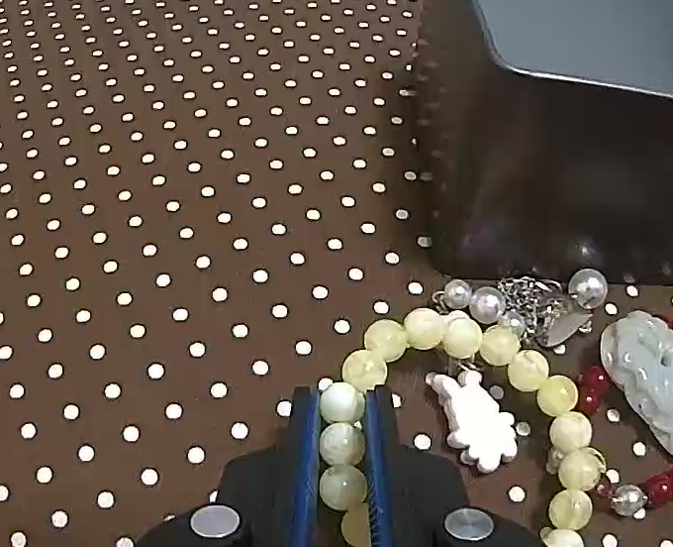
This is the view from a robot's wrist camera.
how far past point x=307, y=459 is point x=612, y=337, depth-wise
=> 0.053 metres
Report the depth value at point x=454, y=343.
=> 0.145 metres
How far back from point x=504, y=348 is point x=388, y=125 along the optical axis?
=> 0.066 metres
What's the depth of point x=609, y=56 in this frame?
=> 0.213 metres
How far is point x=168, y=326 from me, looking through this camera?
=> 0.154 metres
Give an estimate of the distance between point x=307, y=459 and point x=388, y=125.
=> 0.142 metres
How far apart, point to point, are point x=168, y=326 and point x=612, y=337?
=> 0.115 metres
